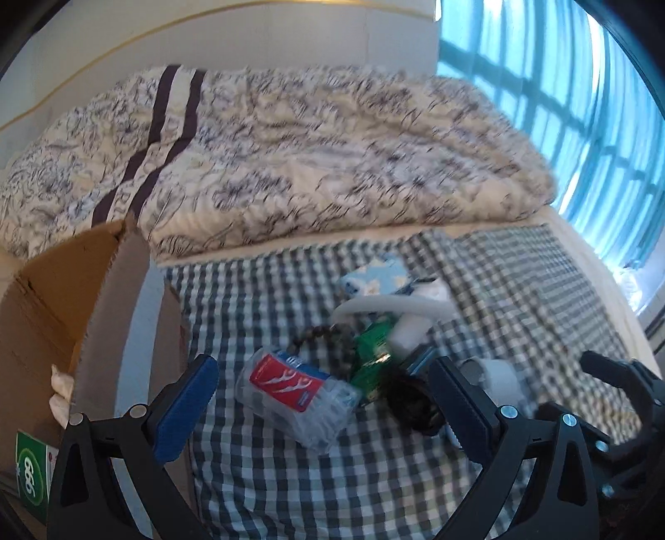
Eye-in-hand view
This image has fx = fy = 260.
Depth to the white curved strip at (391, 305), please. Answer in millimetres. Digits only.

247

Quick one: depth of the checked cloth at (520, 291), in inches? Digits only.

11.2

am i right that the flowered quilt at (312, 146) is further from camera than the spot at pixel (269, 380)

yes

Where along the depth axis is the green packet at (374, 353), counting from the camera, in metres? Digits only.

0.213

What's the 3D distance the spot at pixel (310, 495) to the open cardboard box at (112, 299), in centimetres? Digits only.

20.0

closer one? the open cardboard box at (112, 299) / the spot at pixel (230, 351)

open cardboard box at (112, 299)

